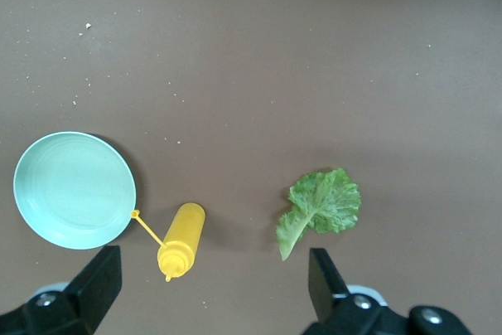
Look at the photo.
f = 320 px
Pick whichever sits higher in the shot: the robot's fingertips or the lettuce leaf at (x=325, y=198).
The lettuce leaf at (x=325, y=198) is higher in the shot.
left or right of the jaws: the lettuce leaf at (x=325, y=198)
Confirmed: right.
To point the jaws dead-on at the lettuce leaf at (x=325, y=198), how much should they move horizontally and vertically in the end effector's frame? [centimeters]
Move the gripper 15.5 centimeters right and 7.9 centimeters down.
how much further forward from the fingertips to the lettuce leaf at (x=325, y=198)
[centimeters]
Something like 34.8 centimeters.
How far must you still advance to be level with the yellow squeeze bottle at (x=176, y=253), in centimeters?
Close to 21.9 centimeters.
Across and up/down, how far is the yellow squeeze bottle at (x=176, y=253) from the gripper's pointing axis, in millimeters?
You'd move 64 millimeters left and 108 millimeters down.
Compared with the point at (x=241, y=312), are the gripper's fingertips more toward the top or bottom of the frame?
The gripper's fingertips are nearer the top of the frame than the point at (x=241, y=312).
